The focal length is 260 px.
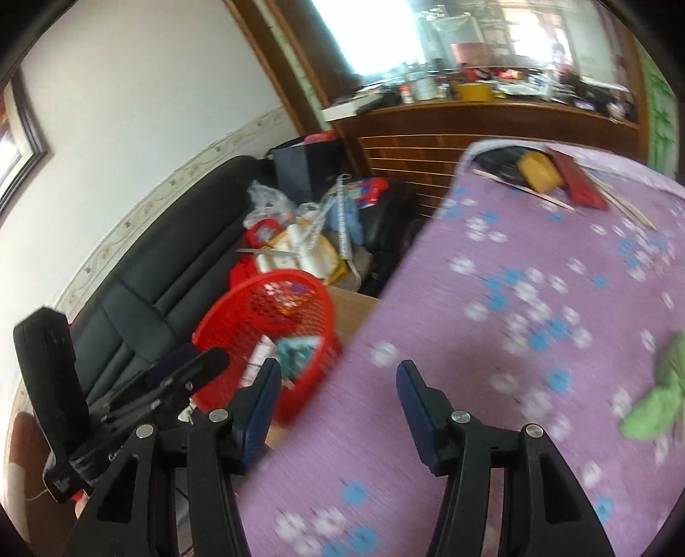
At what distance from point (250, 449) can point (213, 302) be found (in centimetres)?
103.6

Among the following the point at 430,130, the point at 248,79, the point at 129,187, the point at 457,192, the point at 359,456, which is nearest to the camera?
the point at 359,456

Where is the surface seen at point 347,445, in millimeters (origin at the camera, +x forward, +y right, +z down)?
(198, 8, 127)

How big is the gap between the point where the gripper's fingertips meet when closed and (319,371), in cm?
12.1

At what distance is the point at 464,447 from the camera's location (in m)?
0.06

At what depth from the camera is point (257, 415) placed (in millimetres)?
81

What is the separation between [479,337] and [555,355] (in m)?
0.08

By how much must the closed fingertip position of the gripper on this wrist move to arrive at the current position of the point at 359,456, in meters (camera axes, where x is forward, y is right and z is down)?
(0.059, 0.017, 0.096)

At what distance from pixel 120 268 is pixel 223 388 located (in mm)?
937

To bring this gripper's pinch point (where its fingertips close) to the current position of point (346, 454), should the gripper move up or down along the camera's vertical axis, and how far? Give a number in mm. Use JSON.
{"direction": "down", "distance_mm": 97}

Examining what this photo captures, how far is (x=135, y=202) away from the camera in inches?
35.53

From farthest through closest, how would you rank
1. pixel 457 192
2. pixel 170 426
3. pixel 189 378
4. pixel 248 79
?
pixel 248 79 > pixel 457 192 > pixel 189 378 > pixel 170 426

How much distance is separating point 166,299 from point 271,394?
103.3 cm

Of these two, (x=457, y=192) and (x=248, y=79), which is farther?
(x=248, y=79)

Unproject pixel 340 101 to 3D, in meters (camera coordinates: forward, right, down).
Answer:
(0.867, 0.012, -0.802)

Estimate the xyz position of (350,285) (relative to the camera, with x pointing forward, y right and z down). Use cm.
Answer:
(76.8, 3.7, -2.9)

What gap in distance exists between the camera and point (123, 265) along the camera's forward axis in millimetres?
820

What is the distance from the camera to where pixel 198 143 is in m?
1.03

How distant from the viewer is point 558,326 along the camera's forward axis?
0.601 ft

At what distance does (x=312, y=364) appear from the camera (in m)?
0.23

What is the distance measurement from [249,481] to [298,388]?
0.11 m

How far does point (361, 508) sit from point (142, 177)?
139.6 cm

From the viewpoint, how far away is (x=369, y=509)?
0.15 metres

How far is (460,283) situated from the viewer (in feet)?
0.86

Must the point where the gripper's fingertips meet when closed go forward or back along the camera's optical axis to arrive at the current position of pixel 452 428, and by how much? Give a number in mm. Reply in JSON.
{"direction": "back", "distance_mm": 58}

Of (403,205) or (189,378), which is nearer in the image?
(189,378)

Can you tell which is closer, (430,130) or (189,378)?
(189,378)
